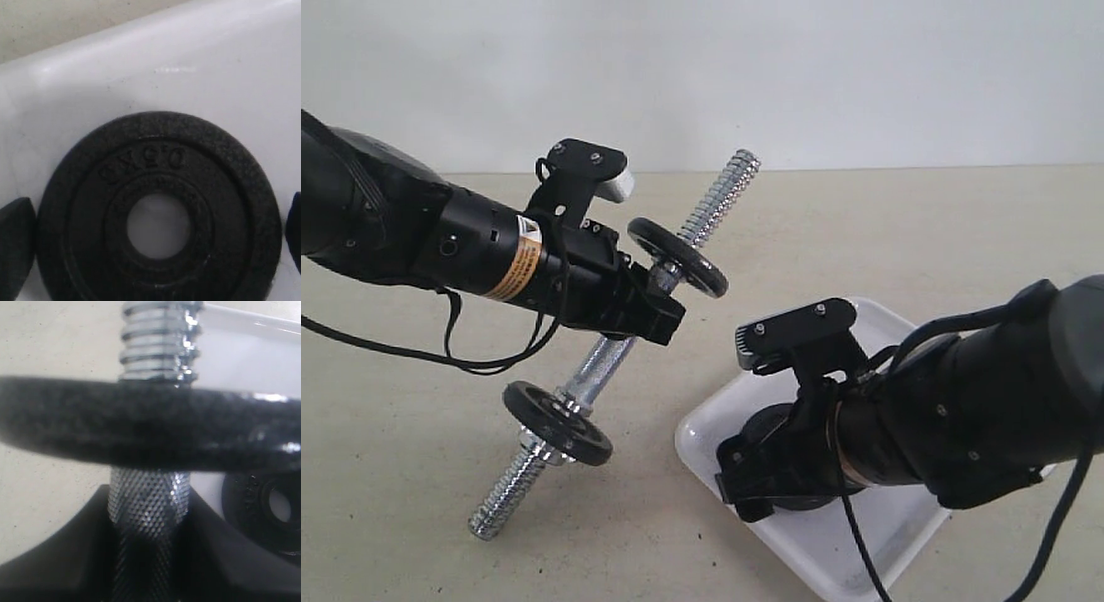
Given the spot at pixel (77, 284) and the white tray at (213, 76), return the one farther from the camera.
The white tray at (213, 76) is further.
What's the 3D distance the spot at pixel (242, 121) to the white tray at (213, 76) in centimetres?
My estimate is 2.3 cm.
Measure the black plate at (159, 212) to the spot at pixel (77, 284), straight line. Answer in centimetres.
I'd say 3.7 cm.
Is distance camera to the black plate at (159, 212) smaller than 5 cm?
no
Give the depth of the spot at pixel (242, 121) relative to the camera. Answer in centimetres.
The camera is 12.7 cm from the spot at pixel (242, 121).
Compare the spot at pixel (112, 18) with the spot at pixel (44, 274): which one is closer to the camera?
The spot at pixel (44, 274) is closest.
